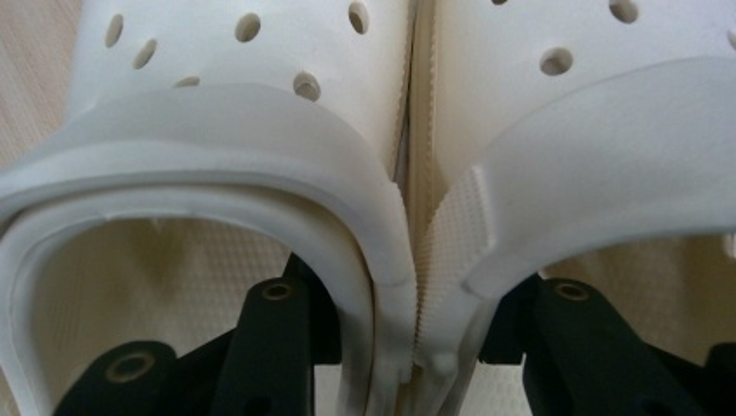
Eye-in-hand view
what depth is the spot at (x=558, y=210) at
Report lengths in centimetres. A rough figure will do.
The camera sees the spot at (x=558, y=210) at a depth of 6 cm.

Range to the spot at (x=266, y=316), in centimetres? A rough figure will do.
The spot at (x=266, y=316) lies at roughly 7 cm from the camera.

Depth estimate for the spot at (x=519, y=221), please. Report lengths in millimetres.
Relative to the camera, the spot at (x=519, y=221) sits at a depth of 62 mm.

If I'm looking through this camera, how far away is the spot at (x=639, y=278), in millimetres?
The z-distance from the camera to the spot at (x=639, y=278) is 133 mm.

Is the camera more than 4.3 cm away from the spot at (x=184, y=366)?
yes

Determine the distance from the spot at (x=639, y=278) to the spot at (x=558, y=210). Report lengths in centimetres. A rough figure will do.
Straight-line distance, the spot at (x=639, y=278) to the spot at (x=558, y=210): 10 cm.

